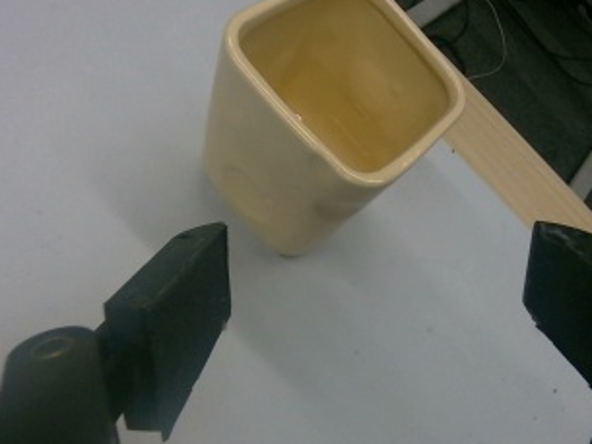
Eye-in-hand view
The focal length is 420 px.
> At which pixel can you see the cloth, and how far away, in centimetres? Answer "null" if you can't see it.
null
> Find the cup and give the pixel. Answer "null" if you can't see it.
(325, 115)
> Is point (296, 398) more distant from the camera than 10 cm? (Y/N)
Y.
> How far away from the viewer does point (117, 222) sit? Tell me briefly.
The range from the camera to point (117, 222) is 22.6 cm.
